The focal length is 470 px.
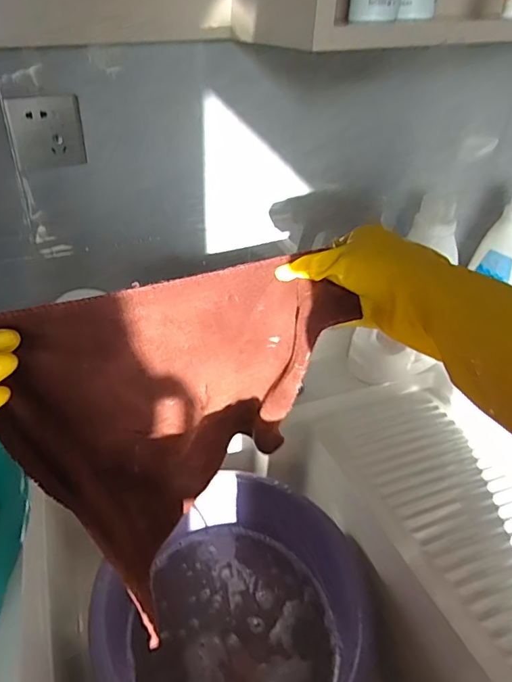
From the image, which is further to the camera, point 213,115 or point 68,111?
point 213,115

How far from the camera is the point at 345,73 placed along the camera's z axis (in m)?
0.647

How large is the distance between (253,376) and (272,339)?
0.260ft

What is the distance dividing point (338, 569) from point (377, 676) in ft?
0.427

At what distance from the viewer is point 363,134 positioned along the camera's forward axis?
71.9 centimetres

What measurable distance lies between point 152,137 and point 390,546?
608 mm

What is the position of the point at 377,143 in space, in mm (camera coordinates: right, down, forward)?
(191, -321, 744)

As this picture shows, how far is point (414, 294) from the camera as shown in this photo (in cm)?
32.9

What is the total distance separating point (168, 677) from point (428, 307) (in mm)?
591

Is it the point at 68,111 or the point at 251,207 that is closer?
the point at 68,111

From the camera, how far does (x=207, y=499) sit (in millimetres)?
777

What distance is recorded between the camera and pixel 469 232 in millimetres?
859

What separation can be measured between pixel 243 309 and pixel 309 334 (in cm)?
7.0

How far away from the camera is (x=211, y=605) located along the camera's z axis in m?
0.704

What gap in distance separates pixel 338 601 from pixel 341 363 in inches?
13.89

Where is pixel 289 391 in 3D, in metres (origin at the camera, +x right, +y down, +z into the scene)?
(0.028, 0.045, 0.460)

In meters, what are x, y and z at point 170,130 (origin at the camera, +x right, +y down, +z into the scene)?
(-0.118, -0.290, 0.599)

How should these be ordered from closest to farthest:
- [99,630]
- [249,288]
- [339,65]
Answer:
[249,288] < [99,630] < [339,65]

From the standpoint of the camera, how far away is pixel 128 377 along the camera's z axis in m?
0.400

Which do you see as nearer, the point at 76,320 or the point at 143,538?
the point at 76,320

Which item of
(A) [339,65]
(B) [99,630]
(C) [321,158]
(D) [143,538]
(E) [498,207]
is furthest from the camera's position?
(E) [498,207]

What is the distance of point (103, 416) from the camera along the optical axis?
416mm

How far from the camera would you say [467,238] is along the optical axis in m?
0.874
